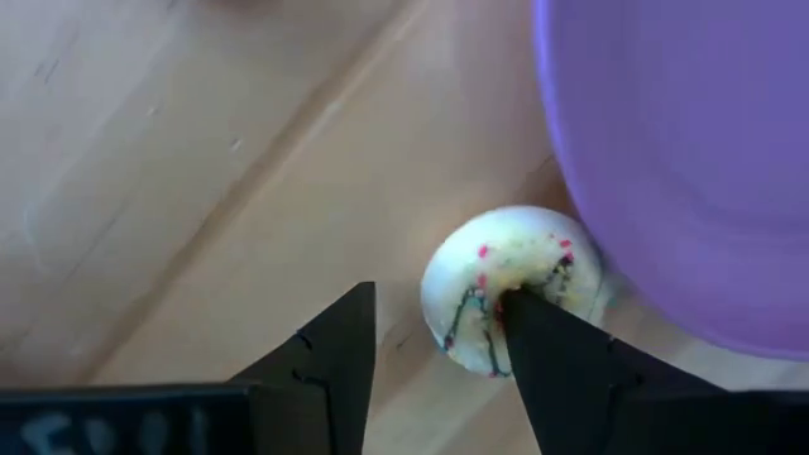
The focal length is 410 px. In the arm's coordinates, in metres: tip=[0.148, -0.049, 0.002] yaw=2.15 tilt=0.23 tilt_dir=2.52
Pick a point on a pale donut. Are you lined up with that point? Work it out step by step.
Pale donut: at (493, 259)
Where the gripper would land: (445, 302)
Offset right in the picture ≈ 0.013 m
Offset up in the picture ≈ 0.012 m
Picture right, in the arm's axes = (cos(yaw), sin(yaw)) = (cos(2.15), sin(2.15)) = (-0.547, 0.837)
Picture up, in the arm's axes = (-sin(yaw), cos(yaw)) = (-0.837, -0.547)
Move = offset right × picture right + offset up × picture up = 0.013 × (-0.547, 0.837) + 0.012 × (-0.837, -0.547) = (-0.017, 0.004) m
Goal = tip + move = (0.148, -0.049) + (-0.017, 0.004) = (0.131, -0.045) m
Distance to move = √((-0.017)² + 0.004²) = 0.017 m
Lined up (within 0.02 m)? 0.017 < 0.02, so yes
